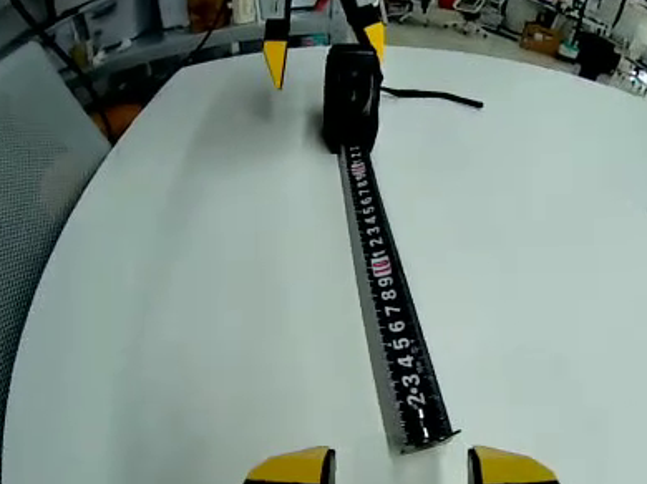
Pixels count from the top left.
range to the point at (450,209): 24.3 centimetres
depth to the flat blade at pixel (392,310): 17.3 centimetres
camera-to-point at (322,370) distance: 16.6 centimetres
